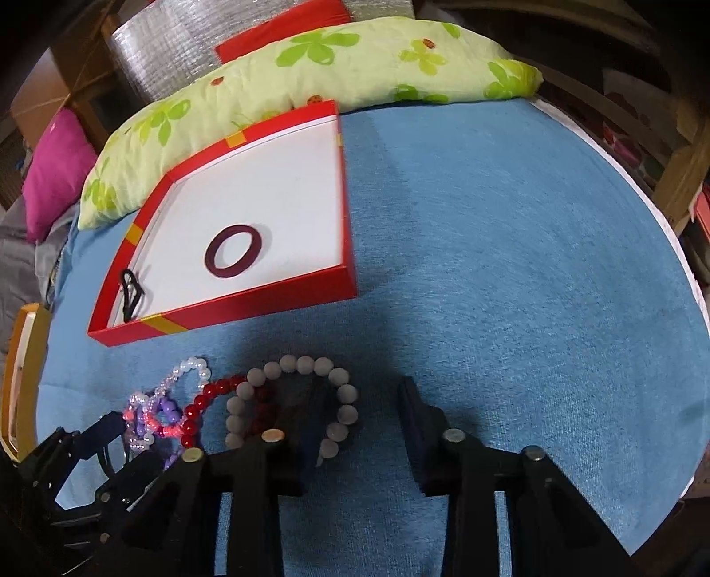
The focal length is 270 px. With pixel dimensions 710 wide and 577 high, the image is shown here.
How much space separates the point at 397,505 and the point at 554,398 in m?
0.09

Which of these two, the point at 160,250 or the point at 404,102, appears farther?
the point at 404,102

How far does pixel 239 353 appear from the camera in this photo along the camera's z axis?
0.15 metres

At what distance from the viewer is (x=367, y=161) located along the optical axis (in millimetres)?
219

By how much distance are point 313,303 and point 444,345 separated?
0.08 m

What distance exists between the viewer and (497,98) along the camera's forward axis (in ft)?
0.84

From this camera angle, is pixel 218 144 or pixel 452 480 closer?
pixel 452 480

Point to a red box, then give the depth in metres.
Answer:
(222, 311), 0.151 metres

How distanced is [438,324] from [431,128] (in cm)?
22.6

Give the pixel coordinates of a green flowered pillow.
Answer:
(311, 67)

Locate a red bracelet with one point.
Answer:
[213,391]

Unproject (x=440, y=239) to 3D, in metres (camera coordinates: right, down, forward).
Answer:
(0.051, -0.047, 0.163)

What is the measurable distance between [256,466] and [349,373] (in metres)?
0.08

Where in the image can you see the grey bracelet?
(306, 365)

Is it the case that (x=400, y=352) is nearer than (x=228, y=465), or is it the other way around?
(x=228, y=465)

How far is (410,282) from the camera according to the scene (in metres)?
0.15

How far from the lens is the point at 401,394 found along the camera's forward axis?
108 mm

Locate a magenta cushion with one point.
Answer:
(58, 173)

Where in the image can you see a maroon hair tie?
(234, 252)

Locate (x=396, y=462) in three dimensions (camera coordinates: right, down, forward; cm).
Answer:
(1.7, 6.8, 11.0)

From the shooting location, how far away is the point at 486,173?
0.609ft

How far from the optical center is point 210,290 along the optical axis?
17.7 centimetres

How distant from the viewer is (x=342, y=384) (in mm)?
126
